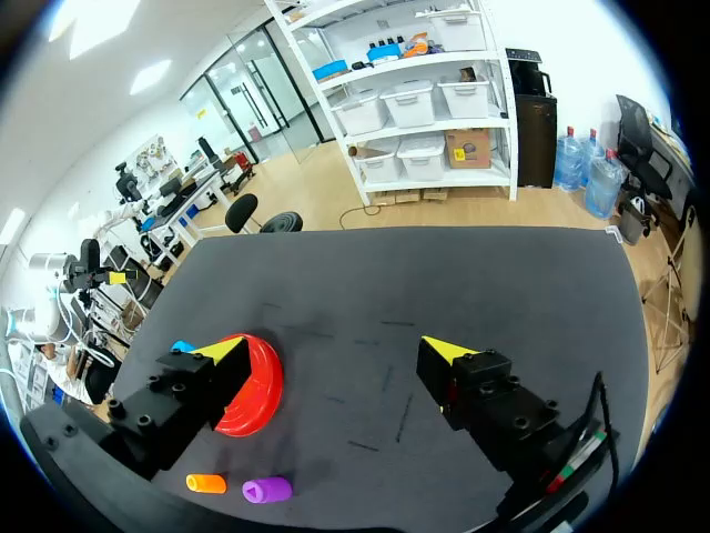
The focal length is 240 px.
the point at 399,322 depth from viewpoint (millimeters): 289
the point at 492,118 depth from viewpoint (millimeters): 936
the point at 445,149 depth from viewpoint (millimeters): 1443
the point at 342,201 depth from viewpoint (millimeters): 1971
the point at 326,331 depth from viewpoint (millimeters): 323
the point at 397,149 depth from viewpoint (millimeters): 1429
